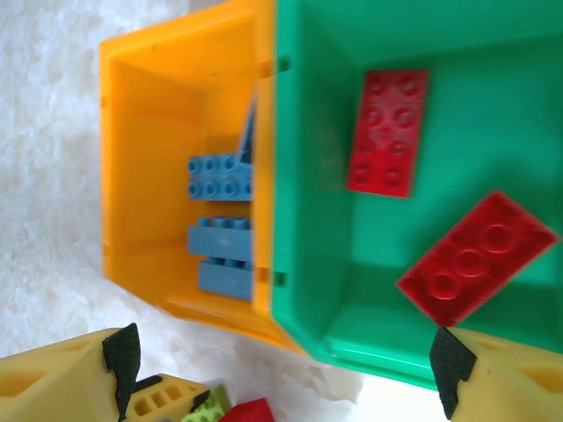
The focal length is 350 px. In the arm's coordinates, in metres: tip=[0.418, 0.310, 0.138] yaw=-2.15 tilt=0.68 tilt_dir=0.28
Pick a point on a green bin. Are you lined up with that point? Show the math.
Green bin: at (491, 53)
Where the gripper would land, going straight down: (393, 271)
Gap right in the picture ≈ 0.047 m
Gap up in the picture ≈ 0.112 m
Picture right, in the arm's axes = (cos(yaw), sin(yaw)) = (cos(-2.15), sin(-2.15)) = (-0.547, -0.837)
Picture up, in the arm's axes = (-sin(yaw), cos(yaw)) = (0.837, -0.547)
Move = gap right × picture right + gap up × picture up = 0.047 × (-0.547, -0.837) + 0.112 × (0.837, -0.547) = (0.068, -0.101) m
Target = tip + move = (0.418, 0.310) + (0.068, -0.101) = (0.486, 0.209) m
Distance to move = √(0.068² + (-0.101)²) = 0.122 m
Lined up (within 0.02 m)? 0.122 ≥ 0.02, so no
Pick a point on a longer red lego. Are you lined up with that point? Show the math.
Longer red lego: at (499, 236)
Where the gripper would land, going straight down: (393, 271)
Gap right in the picture ≈ 0.051 m
Gap up in the picture ≈ 0.024 m
Picture right, in the arm's axes = (cos(yaw), sin(yaw)) = (cos(-2.15), sin(-2.15)) = (-0.547, -0.837)
Picture up, in the arm's axes = (-sin(yaw), cos(yaw)) = (0.837, -0.547)
Move = gap right × picture right + gap up × picture up = 0.051 × (-0.547, -0.837) + 0.024 × (0.837, -0.547) = (-0.008, -0.056) m
Target = tip + move = (0.418, 0.310) + (-0.008, -0.056) = (0.410, 0.254) m
Distance to move = √((-0.008)² + (-0.056)²) = 0.057 m
Lined up (within 0.02 m)? 0.057 ≥ 0.02, so no
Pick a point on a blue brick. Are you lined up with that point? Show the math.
Blue brick: at (227, 239)
Where the gripper would land, going straight down: (393, 271)
Gap right in the picture ≈ -0.094 m
Gap up in the picture ≈ 0.017 m
Picture right, in the arm's axes = (cos(yaw), sin(yaw)) = (cos(-2.15), sin(-2.15)) = (-0.547, -0.837)
Picture up, in the arm's axes = (-sin(yaw), cos(yaw)) = (0.837, -0.547)
Move = gap right × picture right + gap up × picture up = -0.094 × (-0.547, -0.837) + 0.017 × (0.837, -0.547) = (0.066, 0.069) m
Target = tip + move = (0.418, 0.310) + (0.066, 0.069) = (0.484, 0.379) m
Distance to move = √(0.066² + 0.069²) = 0.095 m
Lined up (within 0.02 m)? 0.095 ≥ 0.02, so no
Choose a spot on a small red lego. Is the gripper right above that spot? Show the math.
Small red lego: at (393, 96)
Where the gripper would land, going straight down: (393, 271)
Gap right in the picture ≈ 0.005 m
Gap up in the picture ≈ 0.093 m
Picture right, in the arm's axes = (cos(yaw), sin(yaw)) = (cos(-2.15), sin(-2.15)) = (-0.547, -0.837)
Picture up, in the arm's axes = (-sin(yaw), cos(yaw)) = (0.837, -0.547)
Move = gap right × picture right + gap up × picture up = 0.005 × (-0.547, -0.837) + 0.093 × (0.837, -0.547) = (0.075, -0.055) m
Target = tip + move = (0.418, 0.310) + (0.075, -0.055) = (0.493, 0.255) m
Distance to move = √(0.075² + (-0.055)²) = 0.093 m
Lined up (within 0.02 m)? 0.093 ≥ 0.02, so no
